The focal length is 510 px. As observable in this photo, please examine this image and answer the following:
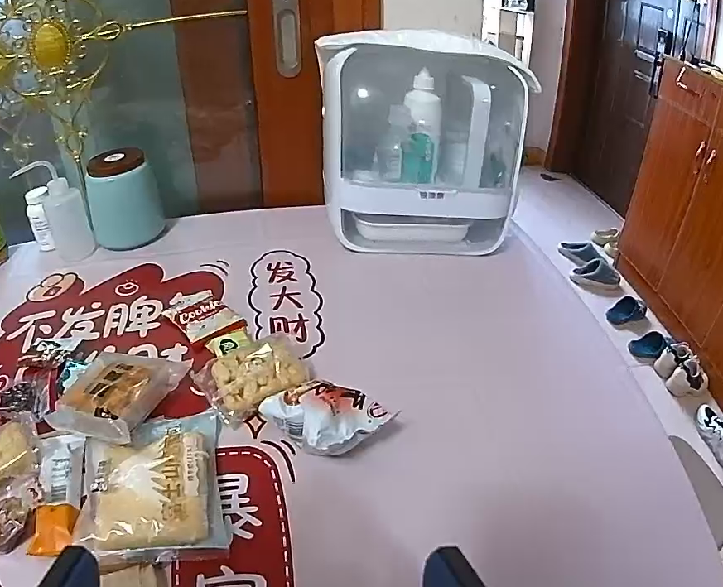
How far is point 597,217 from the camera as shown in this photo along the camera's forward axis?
8.981 feet

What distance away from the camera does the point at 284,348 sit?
48.3cm

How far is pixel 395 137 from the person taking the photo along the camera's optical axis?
0.629m

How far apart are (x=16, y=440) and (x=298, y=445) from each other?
265 mm

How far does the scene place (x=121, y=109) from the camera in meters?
0.697

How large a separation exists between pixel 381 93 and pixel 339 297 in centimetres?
26.5

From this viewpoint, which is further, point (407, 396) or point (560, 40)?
point (560, 40)

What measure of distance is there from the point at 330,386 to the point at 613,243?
2.369 m

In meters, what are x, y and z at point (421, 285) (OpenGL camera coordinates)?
(0.078, 0.012, -0.654)

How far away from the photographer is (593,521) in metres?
0.394

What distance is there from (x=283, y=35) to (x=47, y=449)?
2.065 feet

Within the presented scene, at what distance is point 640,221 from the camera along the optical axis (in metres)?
2.012

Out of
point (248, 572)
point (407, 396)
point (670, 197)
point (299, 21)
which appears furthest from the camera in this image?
point (670, 197)

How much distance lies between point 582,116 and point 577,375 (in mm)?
3080

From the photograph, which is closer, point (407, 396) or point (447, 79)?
point (407, 396)

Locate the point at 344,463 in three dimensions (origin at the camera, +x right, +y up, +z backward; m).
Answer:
(-0.013, -0.147, -0.424)

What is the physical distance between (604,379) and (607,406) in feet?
0.142

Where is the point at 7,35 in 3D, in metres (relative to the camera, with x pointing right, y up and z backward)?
(-0.492, 0.441, -0.565)

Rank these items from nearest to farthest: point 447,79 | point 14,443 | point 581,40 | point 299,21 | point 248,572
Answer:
point 248,572, point 14,443, point 447,79, point 299,21, point 581,40

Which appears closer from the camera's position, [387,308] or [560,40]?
[387,308]

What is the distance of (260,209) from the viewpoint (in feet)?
2.632

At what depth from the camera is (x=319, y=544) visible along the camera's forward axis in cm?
35.8

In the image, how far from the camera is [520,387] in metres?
0.520
